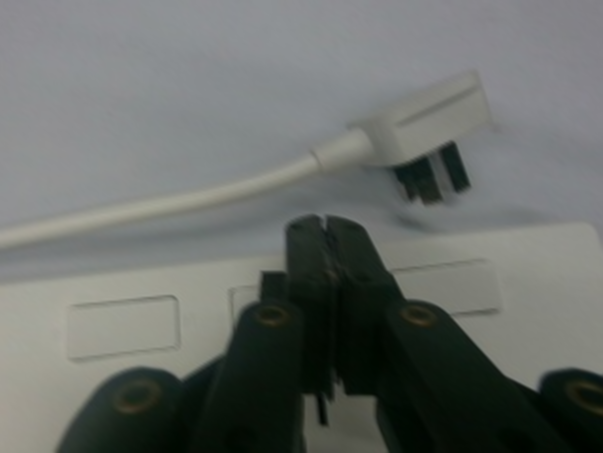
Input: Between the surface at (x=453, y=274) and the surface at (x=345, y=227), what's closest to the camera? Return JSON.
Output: {"result": "surface at (x=345, y=227)"}
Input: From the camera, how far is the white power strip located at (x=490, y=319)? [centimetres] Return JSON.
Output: {"result_cm": 11.3}
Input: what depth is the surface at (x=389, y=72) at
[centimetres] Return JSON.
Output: {"result_cm": 15.9}
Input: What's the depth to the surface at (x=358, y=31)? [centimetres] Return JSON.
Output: {"result_cm": 16.3}
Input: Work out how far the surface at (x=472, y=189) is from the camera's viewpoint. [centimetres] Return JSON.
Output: {"result_cm": 14.8}
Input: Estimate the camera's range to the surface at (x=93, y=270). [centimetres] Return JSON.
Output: {"result_cm": 13.5}
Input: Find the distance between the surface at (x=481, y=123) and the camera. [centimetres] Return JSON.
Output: {"result_cm": 12.0}
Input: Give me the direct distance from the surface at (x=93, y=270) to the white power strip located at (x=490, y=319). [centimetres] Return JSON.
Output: {"result_cm": 12.4}
